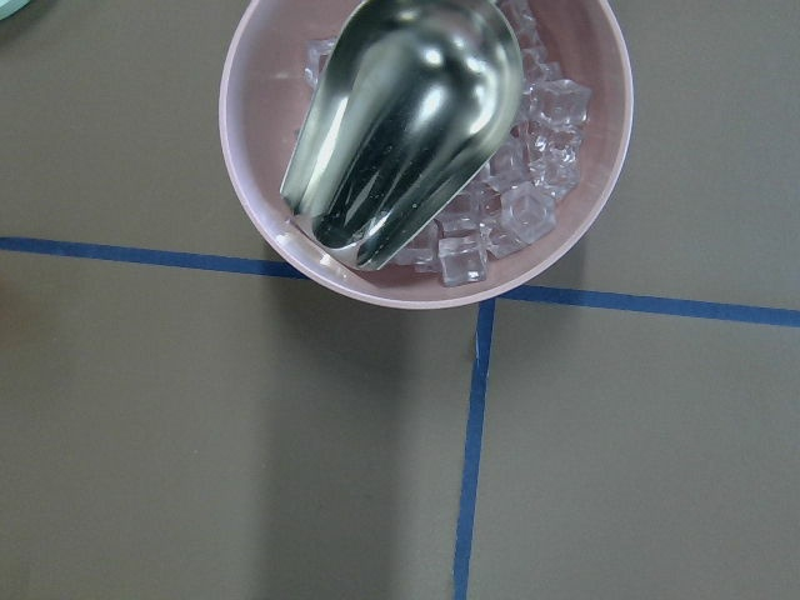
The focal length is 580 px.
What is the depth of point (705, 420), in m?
0.352
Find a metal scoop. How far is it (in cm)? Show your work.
Pixel: (415, 103)
Endpoints: (318, 87), (483, 162)
Size in pixels = √((483 - 318)² + (162 - 87)²) = 181 px
Physical size ≈ 9.3 cm
Depth = focal length · physical size / size in pixels = 580 · 9.3 / 181 = 29.8 cm
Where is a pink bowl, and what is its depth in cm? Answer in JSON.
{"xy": [265, 96], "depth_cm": 32.0}
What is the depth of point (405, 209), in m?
0.300
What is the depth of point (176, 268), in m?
0.386
